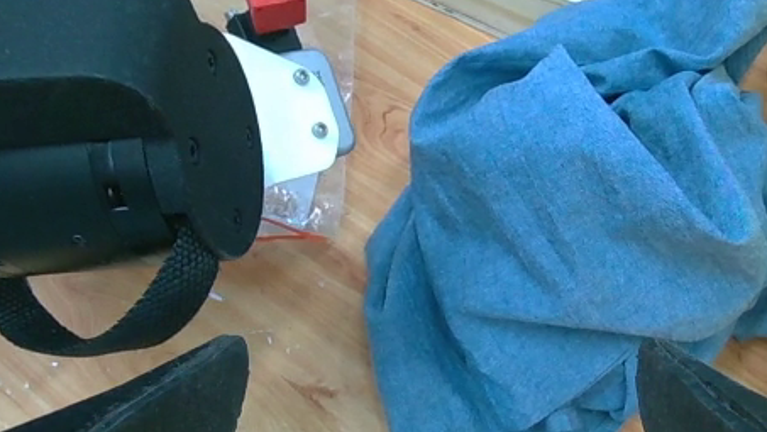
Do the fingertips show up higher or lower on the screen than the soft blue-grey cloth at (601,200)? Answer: In the picture, the fingertips appear lower than the soft blue-grey cloth at (601,200).
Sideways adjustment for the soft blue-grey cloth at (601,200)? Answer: The lateral move that lines the hand up with the soft blue-grey cloth at (601,200) is 5.7cm to the right.
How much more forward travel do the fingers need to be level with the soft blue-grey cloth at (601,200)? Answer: The forward offset of the soft blue-grey cloth at (601,200) from the gripper's fingertips along the tool axis is 10.0cm.
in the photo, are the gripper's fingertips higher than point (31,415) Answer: Yes.
